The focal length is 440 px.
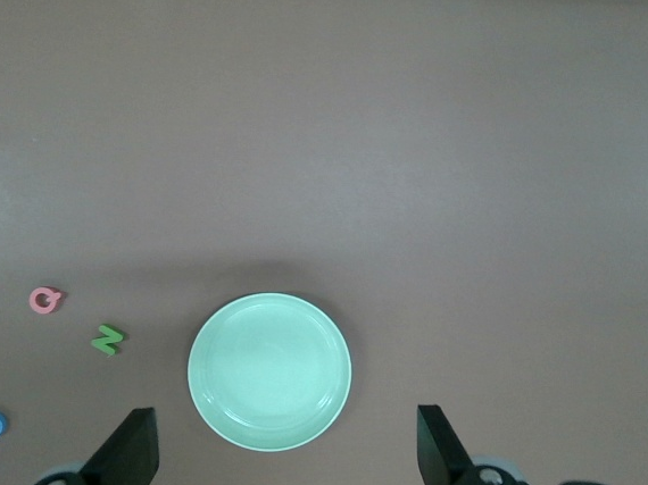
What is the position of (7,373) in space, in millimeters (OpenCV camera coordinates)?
(-397, 164, 535)

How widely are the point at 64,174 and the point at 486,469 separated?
0.571m

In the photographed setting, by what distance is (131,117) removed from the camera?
1.742ft

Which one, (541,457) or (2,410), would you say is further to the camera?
(541,457)

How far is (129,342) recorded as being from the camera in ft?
1.779

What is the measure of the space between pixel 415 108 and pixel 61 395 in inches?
22.50

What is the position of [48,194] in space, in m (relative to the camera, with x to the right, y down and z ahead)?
(-0.337, -0.058, 0.529)

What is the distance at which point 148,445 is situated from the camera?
5.43 inches

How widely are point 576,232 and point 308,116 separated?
373 millimetres

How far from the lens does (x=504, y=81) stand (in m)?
0.555

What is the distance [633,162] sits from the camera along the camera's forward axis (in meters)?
0.569

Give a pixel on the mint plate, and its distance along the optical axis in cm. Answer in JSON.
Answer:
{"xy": [270, 371], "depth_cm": 54.8}

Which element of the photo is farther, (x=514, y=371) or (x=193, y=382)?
(x=514, y=371)

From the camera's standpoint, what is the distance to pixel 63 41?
523 mm

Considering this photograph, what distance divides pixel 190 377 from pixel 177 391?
0.151ft

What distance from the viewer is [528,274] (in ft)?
1.862

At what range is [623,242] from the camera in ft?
1.880

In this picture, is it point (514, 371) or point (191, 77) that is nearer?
point (191, 77)
